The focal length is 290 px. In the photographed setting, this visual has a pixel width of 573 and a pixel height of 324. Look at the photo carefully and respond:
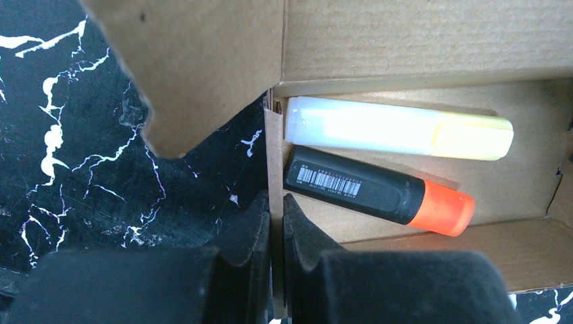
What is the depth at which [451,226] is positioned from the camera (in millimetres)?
160

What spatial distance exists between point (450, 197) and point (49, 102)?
21.2 cm

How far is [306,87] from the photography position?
14.0cm

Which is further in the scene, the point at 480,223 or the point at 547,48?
the point at 480,223

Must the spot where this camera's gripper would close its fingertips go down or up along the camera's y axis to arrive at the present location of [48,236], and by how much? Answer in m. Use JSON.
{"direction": "down", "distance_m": 0.024}

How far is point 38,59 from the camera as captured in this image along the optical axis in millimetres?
136

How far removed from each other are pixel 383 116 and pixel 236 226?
0.090 m

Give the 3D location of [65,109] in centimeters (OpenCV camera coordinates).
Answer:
(-10.8, -2.8, 14.4)

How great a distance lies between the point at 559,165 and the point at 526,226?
4.1 centimetres

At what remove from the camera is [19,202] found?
0.158 meters

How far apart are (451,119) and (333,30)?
0.074 metres

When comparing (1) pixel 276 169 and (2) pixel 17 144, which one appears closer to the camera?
(1) pixel 276 169

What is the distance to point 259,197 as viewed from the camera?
13.7 cm

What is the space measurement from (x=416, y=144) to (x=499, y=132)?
4.4cm

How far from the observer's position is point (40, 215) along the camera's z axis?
161mm

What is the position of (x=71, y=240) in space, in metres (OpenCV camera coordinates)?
(-0.122, 0.044, 0.168)

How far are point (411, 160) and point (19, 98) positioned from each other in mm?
204

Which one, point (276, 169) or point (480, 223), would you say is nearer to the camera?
point (276, 169)

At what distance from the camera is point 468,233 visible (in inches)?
7.10

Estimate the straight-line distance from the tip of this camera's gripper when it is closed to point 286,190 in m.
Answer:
0.007

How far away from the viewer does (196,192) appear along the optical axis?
0.164 metres

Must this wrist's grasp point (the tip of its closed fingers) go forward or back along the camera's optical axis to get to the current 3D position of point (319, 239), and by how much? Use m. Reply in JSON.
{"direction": "back", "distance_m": 0.062}

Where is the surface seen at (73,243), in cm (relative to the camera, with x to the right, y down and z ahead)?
(-12.1, 4.6, 16.8)

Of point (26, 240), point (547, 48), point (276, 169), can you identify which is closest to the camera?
point (276, 169)

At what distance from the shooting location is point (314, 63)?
0.137 m

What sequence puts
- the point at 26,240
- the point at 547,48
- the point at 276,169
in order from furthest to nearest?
the point at 26,240 → the point at 547,48 → the point at 276,169

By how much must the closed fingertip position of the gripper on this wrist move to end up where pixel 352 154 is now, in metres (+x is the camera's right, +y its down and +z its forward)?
(0.041, -0.023, 0.009)
